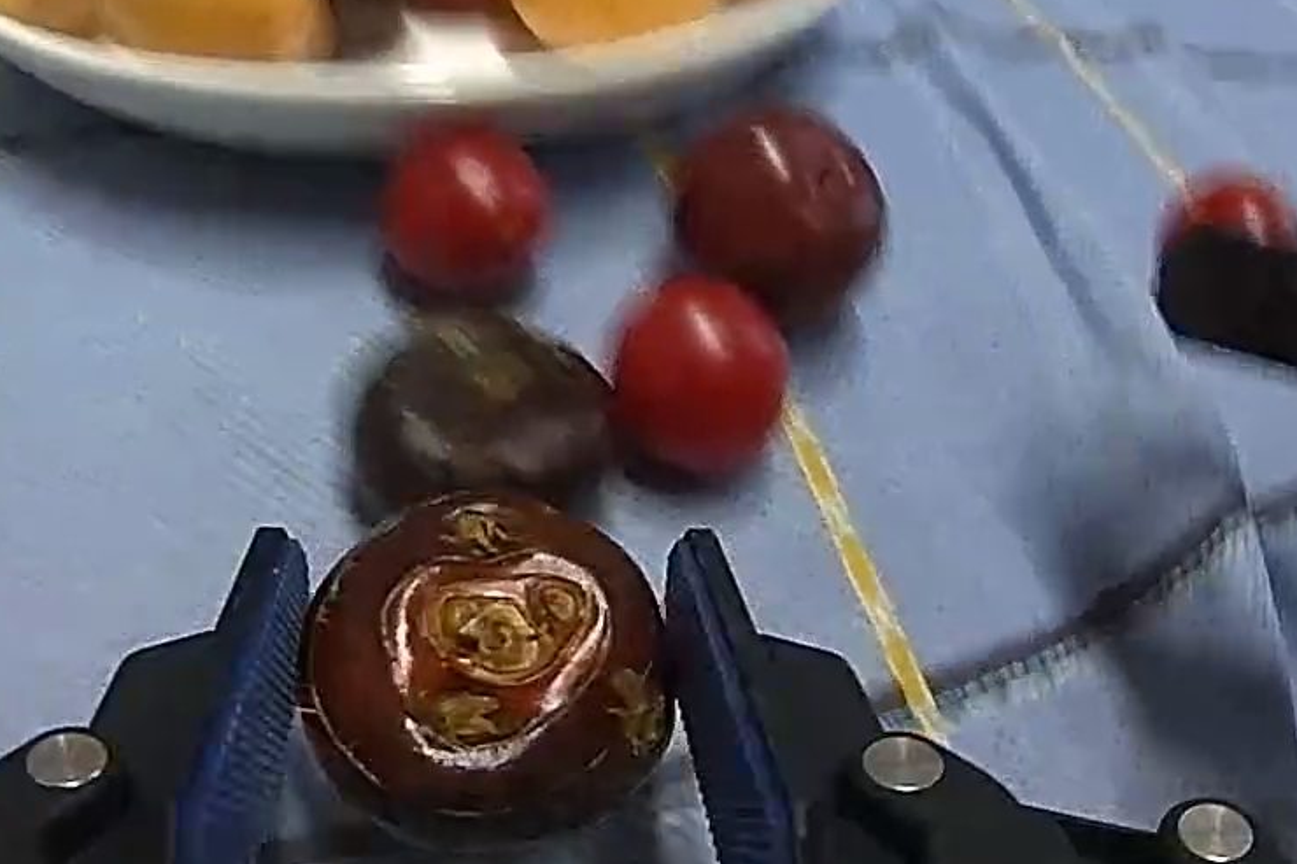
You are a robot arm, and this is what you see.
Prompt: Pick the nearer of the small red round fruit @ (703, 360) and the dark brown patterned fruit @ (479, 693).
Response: the dark brown patterned fruit

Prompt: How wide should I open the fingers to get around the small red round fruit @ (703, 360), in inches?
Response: around 1.1 in

